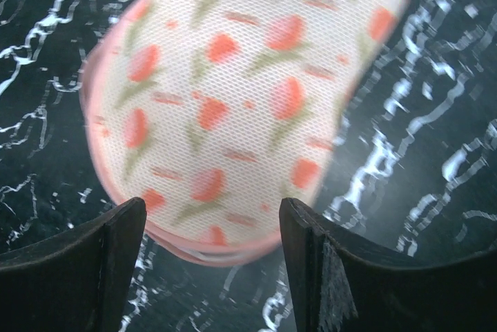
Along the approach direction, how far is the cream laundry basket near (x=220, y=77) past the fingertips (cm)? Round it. Approx. 10 centimeters.
